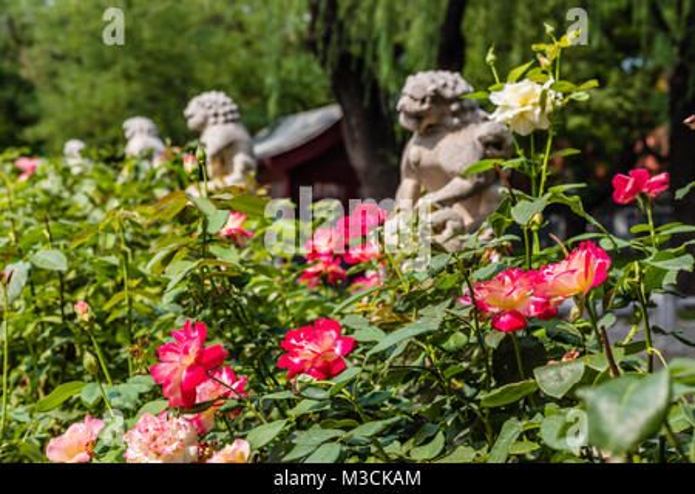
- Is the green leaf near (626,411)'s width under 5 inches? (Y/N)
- Y.
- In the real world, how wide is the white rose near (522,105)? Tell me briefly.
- Around 3.1 inches across.
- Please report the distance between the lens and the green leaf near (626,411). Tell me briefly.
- Estimated at 33.3 inches.
